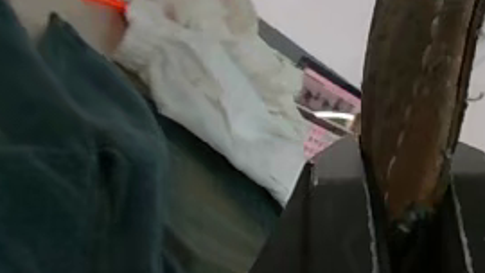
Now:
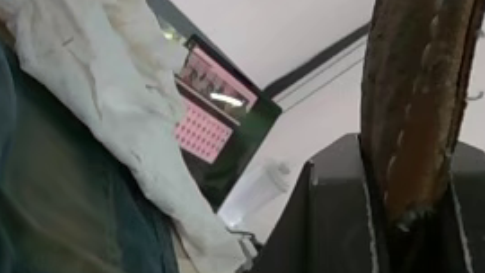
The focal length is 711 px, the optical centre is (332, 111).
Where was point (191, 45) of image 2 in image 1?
[302, 67]
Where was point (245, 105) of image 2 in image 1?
hidden
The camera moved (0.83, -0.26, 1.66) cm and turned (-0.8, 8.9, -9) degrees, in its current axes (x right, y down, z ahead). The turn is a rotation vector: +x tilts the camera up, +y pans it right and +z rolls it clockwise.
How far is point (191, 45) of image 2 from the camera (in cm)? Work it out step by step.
Match in image 1: (302, 67)
Lens distortion: small
With the camera's turn undone = (302, 67) rotated by (0.8, -8.9, 9) degrees = (198, 43)
Shift in x = 198 − 191 = 7 px, too small to triangulate
Estimated depth ≈ 99.9 cm
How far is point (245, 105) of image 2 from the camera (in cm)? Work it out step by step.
Match in image 1: hidden, so can't triangulate
Estimated depth ≈ 115.9 cm
